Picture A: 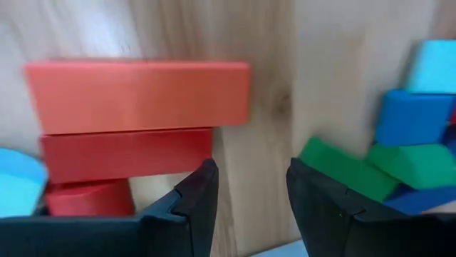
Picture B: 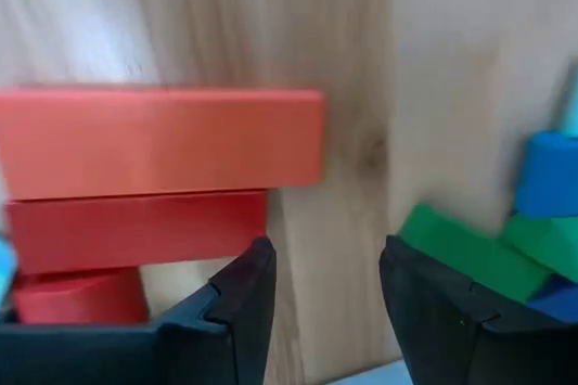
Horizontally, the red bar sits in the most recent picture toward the left.
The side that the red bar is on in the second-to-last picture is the left.
